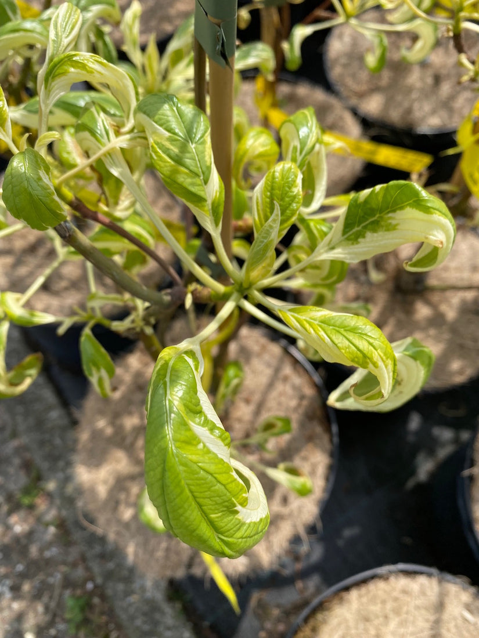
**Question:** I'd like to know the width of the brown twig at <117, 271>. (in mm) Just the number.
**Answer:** 6

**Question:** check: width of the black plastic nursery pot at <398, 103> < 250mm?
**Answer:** Yes

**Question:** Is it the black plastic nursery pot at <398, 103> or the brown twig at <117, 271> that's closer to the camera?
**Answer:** brown twig

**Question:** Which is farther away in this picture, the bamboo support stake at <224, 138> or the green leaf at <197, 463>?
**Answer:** bamboo support stake

